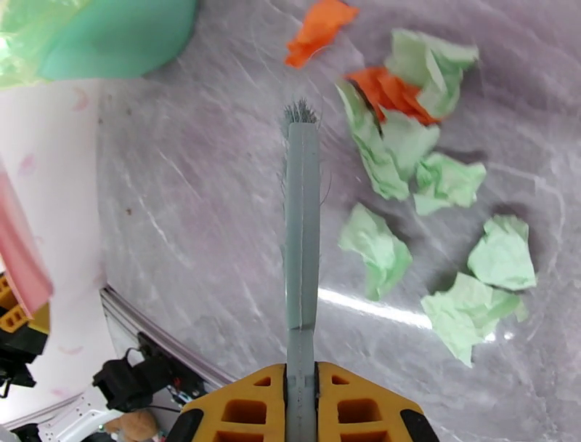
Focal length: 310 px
Question: Which is the far one, the spot at pixel (521, 331) or the spot at pixel (78, 273)?
Options: the spot at pixel (78, 273) | the spot at pixel (521, 331)
Answer: the spot at pixel (78, 273)

Question: distance camera the spot at pixel (46, 208)
Options: 49.4 centimeters | 81.2 centimeters | 133.6 centimeters | 219.7 centimeters
Answer: 49.4 centimeters

Question: Pick the nearer of the spot at pixel (523, 269) and the spot at pixel (315, 268).
Options: the spot at pixel (523, 269) | the spot at pixel (315, 268)
Answer: the spot at pixel (315, 268)

Question: Which is farther away in this picture, the spot at pixel (140, 250) or the spot at pixel (251, 312)?
Options: the spot at pixel (140, 250) | the spot at pixel (251, 312)
Answer: the spot at pixel (140, 250)

